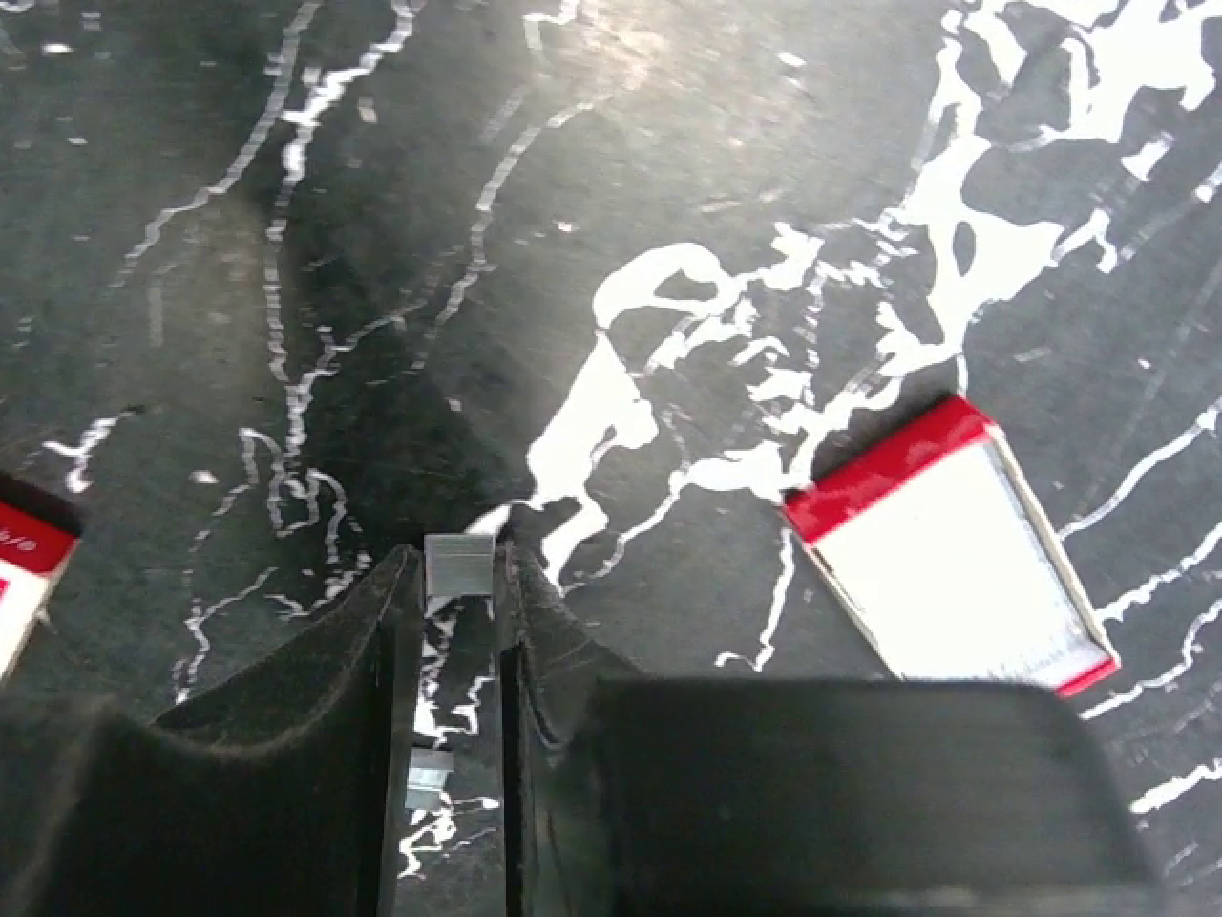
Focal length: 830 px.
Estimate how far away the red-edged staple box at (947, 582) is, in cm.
14.7
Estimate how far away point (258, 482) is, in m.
0.142
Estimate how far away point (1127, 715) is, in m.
0.187
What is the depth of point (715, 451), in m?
0.146
